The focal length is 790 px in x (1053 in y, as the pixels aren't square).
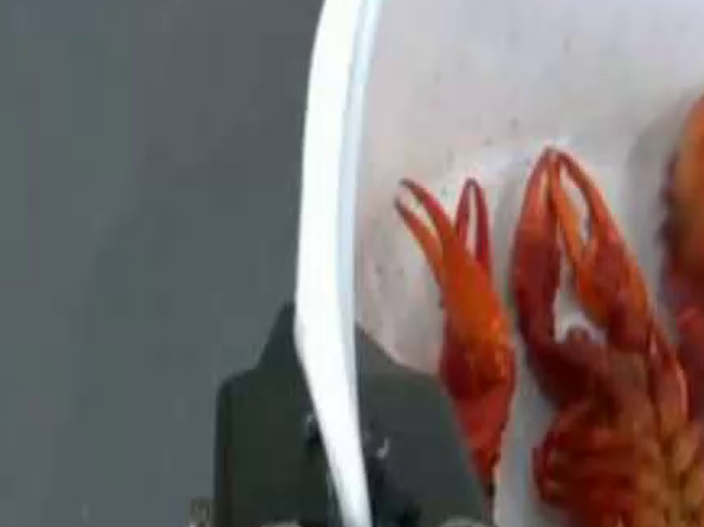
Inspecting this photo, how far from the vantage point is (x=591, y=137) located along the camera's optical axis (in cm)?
22.5

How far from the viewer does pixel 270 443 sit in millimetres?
115

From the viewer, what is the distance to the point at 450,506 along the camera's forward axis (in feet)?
0.36

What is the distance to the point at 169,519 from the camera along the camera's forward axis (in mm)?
181

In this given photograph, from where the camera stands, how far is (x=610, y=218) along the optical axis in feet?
0.73

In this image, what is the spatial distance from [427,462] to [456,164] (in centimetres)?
10.3

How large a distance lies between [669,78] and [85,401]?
0.540ft

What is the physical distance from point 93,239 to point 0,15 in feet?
0.21

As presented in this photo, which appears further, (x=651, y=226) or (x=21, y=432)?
(x=651, y=226)

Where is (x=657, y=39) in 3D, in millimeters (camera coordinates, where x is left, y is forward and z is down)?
(-78, 220, -43)

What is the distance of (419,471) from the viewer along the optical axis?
4.53 inches

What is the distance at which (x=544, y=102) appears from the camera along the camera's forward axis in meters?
0.22

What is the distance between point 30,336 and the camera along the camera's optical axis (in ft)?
0.63

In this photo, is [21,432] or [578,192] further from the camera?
[578,192]

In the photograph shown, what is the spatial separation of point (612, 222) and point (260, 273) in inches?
3.73

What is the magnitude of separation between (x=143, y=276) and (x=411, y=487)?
0.12 metres

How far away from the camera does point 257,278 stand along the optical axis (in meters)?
0.21

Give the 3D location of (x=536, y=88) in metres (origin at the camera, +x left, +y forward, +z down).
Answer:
(-0.046, 0.215, -0.033)

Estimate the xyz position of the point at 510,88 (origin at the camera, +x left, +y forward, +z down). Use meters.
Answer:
(-0.039, 0.212, -0.033)
